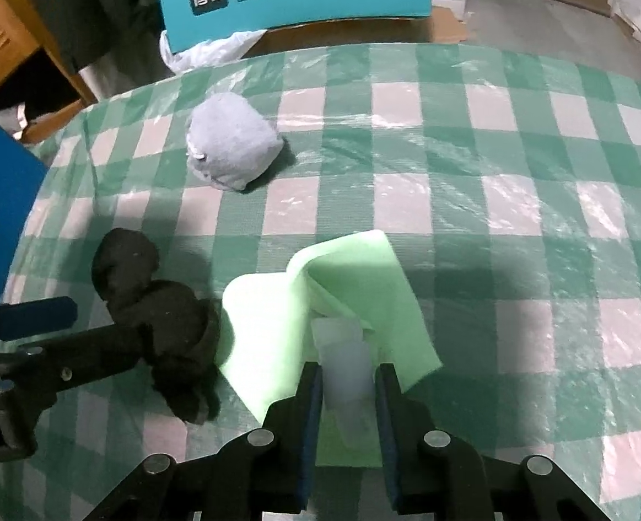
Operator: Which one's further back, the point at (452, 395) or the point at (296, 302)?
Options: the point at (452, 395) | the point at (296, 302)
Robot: the point at (296, 302)
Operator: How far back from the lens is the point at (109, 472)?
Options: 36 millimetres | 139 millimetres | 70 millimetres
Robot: 139 millimetres
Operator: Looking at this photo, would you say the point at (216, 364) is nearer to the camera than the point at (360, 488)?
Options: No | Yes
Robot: No
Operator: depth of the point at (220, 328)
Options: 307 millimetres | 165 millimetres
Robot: 165 millimetres
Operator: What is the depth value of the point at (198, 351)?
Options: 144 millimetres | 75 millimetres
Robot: 144 millimetres
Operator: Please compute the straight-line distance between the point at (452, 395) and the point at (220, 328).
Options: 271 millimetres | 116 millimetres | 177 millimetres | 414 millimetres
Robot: 116 millimetres
